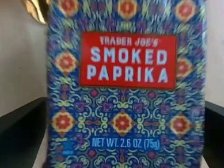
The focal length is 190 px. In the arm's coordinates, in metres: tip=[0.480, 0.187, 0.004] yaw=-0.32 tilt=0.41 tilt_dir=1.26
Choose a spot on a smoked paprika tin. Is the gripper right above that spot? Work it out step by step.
Smoked paprika tin: at (126, 71)
Where the gripper would land: (121, 106)
Gap right in the image ≈ -0.002 m
Gap up in the image ≈ 0.017 m
Image right, in the arm's axes = (cos(yaw), sin(yaw)) = (cos(-0.32), sin(-0.32)) = (0.949, -0.315)
Image up, in the arm's axes = (-sin(yaw), cos(yaw)) = (0.315, 0.949)
Move = gap right × image right + gap up × image up = -0.002 × (0.949, -0.315) + 0.017 × (0.315, 0.949) = (0.003, 0.017) m
New position = tip + move = (0.480, 0.187) + (0.003, 0.017) = (0.483, 0.204) m
Distance to move = √(0.003² + 0.017²) = 0.017 m
Lined up (within 0.02 m)? 0.017 < 0.02, so yes
